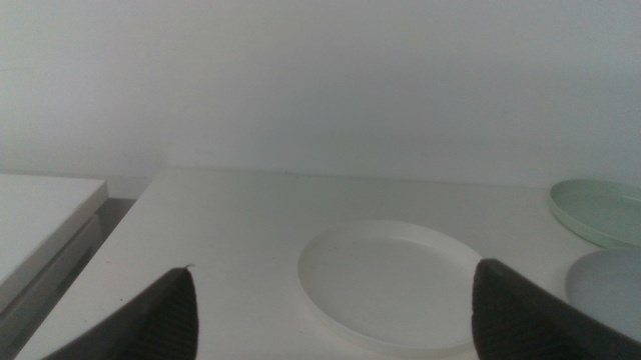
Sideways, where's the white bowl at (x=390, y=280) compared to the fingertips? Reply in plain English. Seen from the wrist camera, the white bowl at (x=390, y=280) is offset from the fingertips by 6.4 centimetres right.
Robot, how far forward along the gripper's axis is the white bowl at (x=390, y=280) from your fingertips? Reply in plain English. Along the gripper's pointing direction, the white bowl at (x=390, y=280) lies ahead of the fingertips by 27.6 centimetres.
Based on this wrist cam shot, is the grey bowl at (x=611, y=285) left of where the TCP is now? No.
